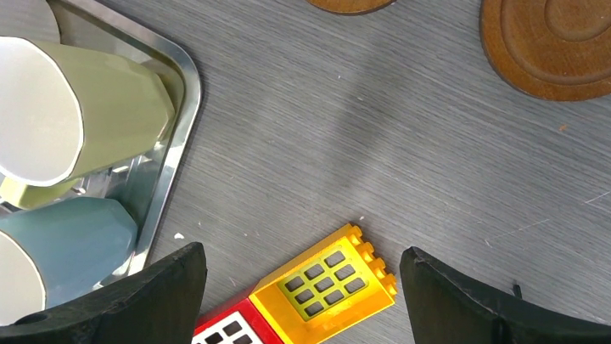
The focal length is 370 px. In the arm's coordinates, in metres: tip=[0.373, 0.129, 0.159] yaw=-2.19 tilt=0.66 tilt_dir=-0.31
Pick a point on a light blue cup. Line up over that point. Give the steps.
Light blue cup: pixel (35, 256)
Spot straight below the gripper: (347, 185)
Gap right in the picture ≈ -0.193 m
Gap up in the picture ≈ -0.037 m
Picture right, in the arm's axes = (cos(yaw), sin(yaw)) = (cos(-2.19), sin(-2.19)) = (-0.580, -0.814)
Picture up, in the arm's axes = (-sin(yaw), cos(yaw)) = (0.814, -0.580)
Move = gap right * picture right + gap up * picture up = -0.193 * (-0.580, -0.814) + (-0.037) * (0.814, -0.580) = (0.082, 0.179) m
New position = tip + move = (0.373, 0.129) + (0.082, 0.179) = (0.455, 0.308) m
Length of the move = sqrt(0.082^2 + 0.179^2) = 0.197 m
Already lined up (within 0.02 m)? 0.197 >= 0.02, so no
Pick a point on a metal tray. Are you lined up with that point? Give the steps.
Metal tray: pixel (135, 183)
Spot straight below the gripper: (347, 185)
Gap right in the picture ≈ -0.196 m
Gap up in the picture ≈ -0.007 m
Picture right, in the arm's axes = (cos(yaw), sin(yaw)) = (cos(-2.19), sin(-2.19)) = (-0.580, -0.814)
Picture up, in the arm's axes = (-sin(yaw), cos(yaw)) = (0.814, -0.580)
Move = gap right * picture right + gap up * picture up = -0.196 * (-0.580, -0.814) + (-0.007) * (0.814, -0.580) = (0.108, 0.164) m
New position = tip + move = (0.373, 0.129) + (0.108, 0.164) = (0.481, 0.293) m
Length of the move = sqrt(0.108^2 + 0.164^2) = 0.196 m
Lined up (within 0.02 m)? 0.196 >= 0.02, so no
